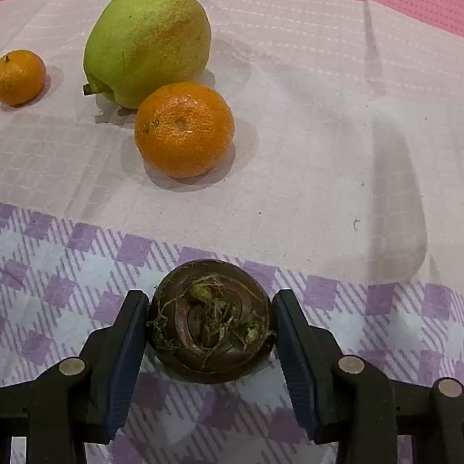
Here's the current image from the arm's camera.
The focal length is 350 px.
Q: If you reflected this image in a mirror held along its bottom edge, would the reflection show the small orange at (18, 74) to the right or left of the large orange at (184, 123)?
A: left
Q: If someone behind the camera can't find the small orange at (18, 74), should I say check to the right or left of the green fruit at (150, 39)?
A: left
